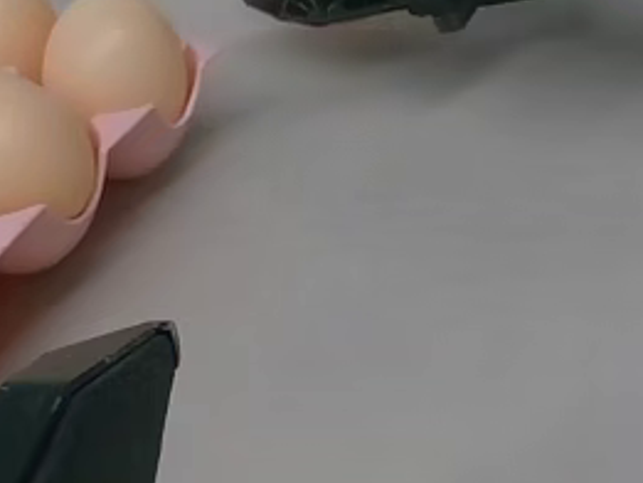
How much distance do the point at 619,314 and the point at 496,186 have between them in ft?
0.189

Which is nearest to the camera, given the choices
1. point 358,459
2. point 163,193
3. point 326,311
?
point 358,459

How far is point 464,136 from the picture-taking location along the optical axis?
0.938ft

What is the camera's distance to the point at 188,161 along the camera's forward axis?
296 millimetres

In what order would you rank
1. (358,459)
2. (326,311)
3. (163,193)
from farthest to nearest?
(163,193), (326,311), (358,459)

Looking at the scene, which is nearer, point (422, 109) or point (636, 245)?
point (636, 245)

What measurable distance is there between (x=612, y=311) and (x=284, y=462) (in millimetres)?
86

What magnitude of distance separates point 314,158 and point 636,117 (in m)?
0.096

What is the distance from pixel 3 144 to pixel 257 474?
0.320 feet

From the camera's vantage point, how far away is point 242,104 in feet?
1.029

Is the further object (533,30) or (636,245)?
(533,30)

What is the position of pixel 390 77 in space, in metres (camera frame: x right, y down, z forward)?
(0.023, -0.052, 0.313)

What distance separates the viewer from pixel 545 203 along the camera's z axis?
0.260m

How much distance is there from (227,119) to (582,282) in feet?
0.419

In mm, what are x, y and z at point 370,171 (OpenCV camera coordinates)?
(15, -20, 280)

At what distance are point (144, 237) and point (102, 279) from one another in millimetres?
18

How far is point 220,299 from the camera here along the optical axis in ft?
0.821

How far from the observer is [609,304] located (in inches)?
9.02

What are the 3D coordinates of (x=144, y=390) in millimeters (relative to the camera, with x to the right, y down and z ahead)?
(-17, 15, 95)

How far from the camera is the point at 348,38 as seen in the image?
0.334 m

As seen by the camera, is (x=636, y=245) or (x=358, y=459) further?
(x=636, y=245)

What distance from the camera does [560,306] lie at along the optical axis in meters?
0.231

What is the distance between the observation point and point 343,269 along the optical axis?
0.828 ft
